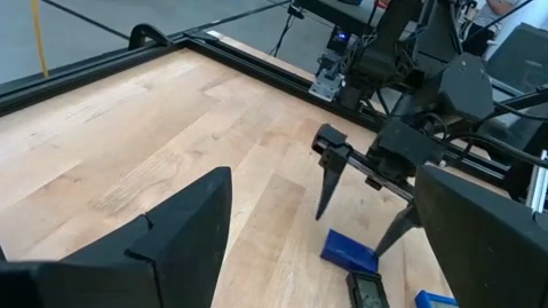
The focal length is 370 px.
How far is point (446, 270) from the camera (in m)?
0.089
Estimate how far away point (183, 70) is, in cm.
67.6
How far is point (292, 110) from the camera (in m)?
0.691
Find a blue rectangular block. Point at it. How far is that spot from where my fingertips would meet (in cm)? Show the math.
Where the fingertips would meet: pixel (322, 178), depth ≈ 11.0 cm
Blue rectangular block: pixel (347, 253), depth ≈ 39.8 cm
Ahead = object depth - fingertip depth = 39.8 - 11.0 = 28.8 cm
Right of the fingertips ≈ 5.4 cm
Down from the fingertips ≈ 13.1 cm
Total distance = √(ahead² + right² + down²) = √(28.8² + 5.4² + 13.1²) = 32.1 cm
